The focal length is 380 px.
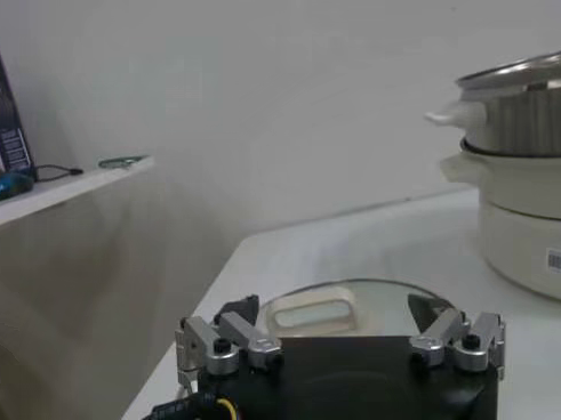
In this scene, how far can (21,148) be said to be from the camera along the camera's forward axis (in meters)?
0.755

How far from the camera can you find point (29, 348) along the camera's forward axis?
1.037m

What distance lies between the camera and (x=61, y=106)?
0.823 m

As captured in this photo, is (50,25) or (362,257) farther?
(50,25)

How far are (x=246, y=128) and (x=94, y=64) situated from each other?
329 millimetres

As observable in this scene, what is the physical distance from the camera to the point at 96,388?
103.9cm

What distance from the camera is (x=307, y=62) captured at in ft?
2.296

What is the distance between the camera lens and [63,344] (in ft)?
3.321

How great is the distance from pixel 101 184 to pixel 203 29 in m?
0.362

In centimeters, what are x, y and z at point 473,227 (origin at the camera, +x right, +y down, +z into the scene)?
(29.2, 2.7, 54.0)

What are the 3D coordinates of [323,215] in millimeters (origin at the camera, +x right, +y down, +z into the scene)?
(92, 11, 781)

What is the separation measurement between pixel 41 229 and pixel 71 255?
0.087 m

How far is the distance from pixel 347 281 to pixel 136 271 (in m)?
0.593

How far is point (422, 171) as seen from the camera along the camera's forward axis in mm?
717

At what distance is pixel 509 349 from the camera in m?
0.302

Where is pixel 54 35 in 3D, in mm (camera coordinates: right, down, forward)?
(-444, -343, 782)

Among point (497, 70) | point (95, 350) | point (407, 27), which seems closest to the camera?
point (497, 70)

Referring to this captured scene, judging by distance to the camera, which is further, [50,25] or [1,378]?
[1,378]

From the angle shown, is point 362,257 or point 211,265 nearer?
point 362,257

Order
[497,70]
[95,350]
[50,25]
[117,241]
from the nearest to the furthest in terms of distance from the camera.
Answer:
1. [497,70]
2. [50,25]
3. [117,241]
4. [95,350]

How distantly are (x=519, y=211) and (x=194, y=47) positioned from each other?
0.637m

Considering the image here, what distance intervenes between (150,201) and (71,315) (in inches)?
15.42

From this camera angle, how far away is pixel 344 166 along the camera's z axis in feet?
2.441
